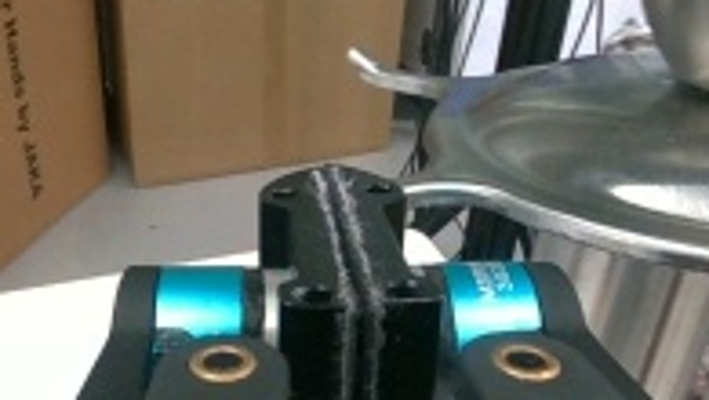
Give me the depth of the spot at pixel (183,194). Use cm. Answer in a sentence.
The spot at pixel (183,194) has a depth from the camera of 196.9 centimeters.
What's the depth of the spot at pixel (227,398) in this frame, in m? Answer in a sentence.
Looking through the camera, the spot at pixel (227,398) is about 0.064 meters away.
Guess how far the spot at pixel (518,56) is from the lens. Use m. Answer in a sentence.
The spot at pixel (518,56) lies at roughly 1.463 meters from the camera.
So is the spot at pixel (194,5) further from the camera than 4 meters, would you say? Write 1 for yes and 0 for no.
0
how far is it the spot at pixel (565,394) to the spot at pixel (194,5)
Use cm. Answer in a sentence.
As the crow flies, the spot at pixel (565,394) to the spot at pixel (194,5) is 183.9 centimeters.
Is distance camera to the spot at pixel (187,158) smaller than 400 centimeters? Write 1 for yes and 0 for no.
1
